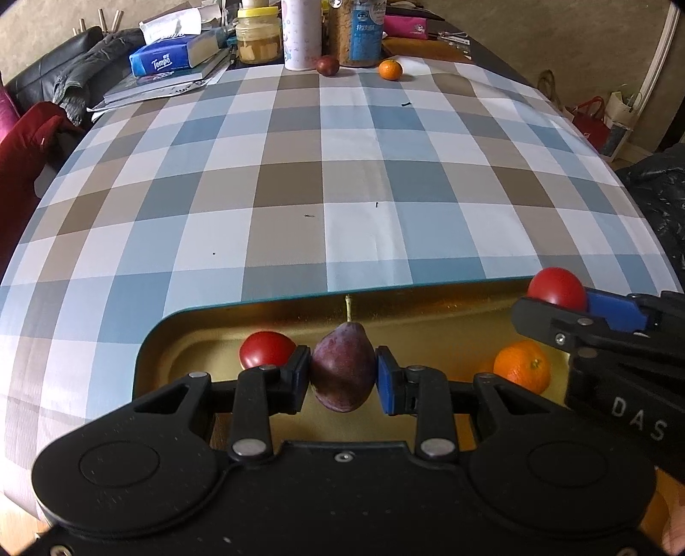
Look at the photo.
Question: depth from camera for the purple pear at (342, 372)
Answer: 13.4 centimeters

Question: The red tomato at (266, 349) closer than the spot at (497, 121)?
Answer: Yes

Question: How far away does the gold tray at (428, 309) sit from the point where this was shot?
Answer: 21.7 centimeters

Question: Which would the camera see as farther away: the orange at (522, 370) or the checked tablecloth at (342, 180)?
Answer: The checked tablecloth

Question: How far off is the checked tablecloth at (342, 180) from the orange at (522, 370)?
Answer: 22.9 centimeters

